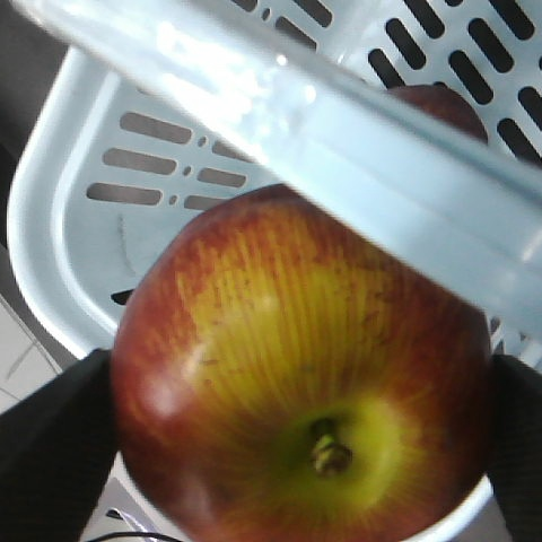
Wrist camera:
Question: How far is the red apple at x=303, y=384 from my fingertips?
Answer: approximately 31 mm

